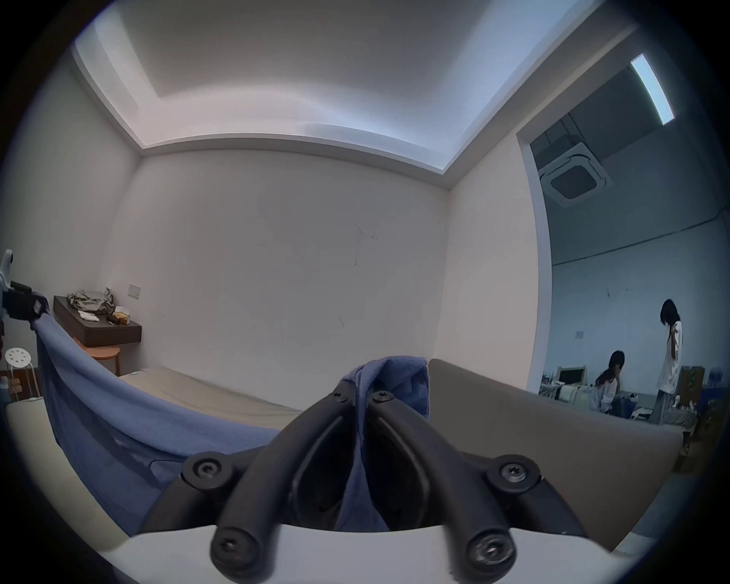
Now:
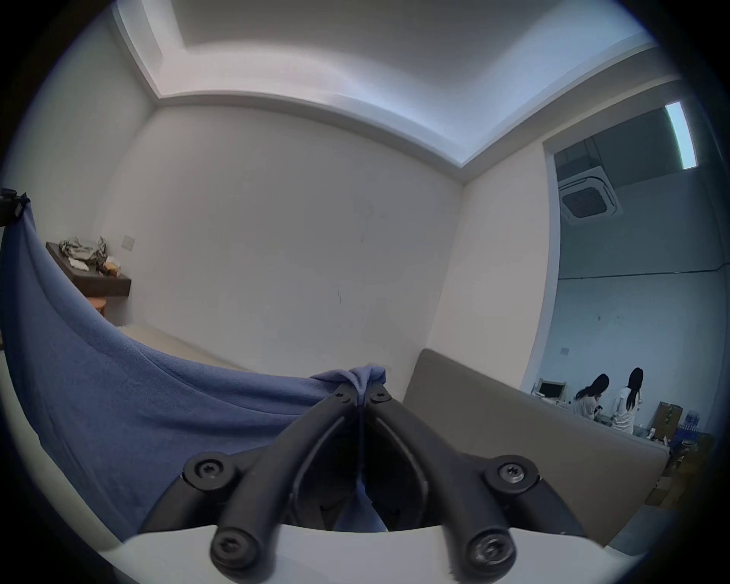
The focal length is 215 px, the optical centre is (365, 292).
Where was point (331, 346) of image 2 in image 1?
[340, 369]
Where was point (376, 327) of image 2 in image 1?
[381, 344]
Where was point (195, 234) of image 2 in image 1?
[196, 276]
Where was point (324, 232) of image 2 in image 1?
[317, 260]
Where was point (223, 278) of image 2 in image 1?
[228, 316]
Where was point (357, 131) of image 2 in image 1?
[336, 156]
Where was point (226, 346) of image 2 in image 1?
[238, 379]
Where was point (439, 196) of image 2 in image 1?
[425, 206]
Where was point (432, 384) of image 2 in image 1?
[442, 394]
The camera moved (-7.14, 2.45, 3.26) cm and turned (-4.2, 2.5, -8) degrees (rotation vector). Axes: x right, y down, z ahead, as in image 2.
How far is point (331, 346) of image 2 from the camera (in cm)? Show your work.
Same point in image 1: (340, 369)
Lens distortion: small
Without the rotation = (340, 369) rotated by (4.2, -2.5, 8) degrees = (322, 347)
Parallax in x = 322 - 331 = -9 px, too small to triangulate
Estimated depth ≈ 134.2 cm
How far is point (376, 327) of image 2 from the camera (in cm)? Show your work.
Same point in image 1: (381, 344)
Lens distortion: small
Without the rotation = (381, 344) rotated by (4.2, -2.5, 8) degrees = (365, 329)
Parallax in x = 365 - 376 = -11 px
Pixels from centre = 365 - 365 = 0 px
Depth = (focal length × move right - pixels from centre × move ahead) / parallax = (215 × (-7.14) - 0 × 3.26) / (-11) = (-1535.1 - 0) / (-11) = -1535.1 / (-11) = 139.6 cm
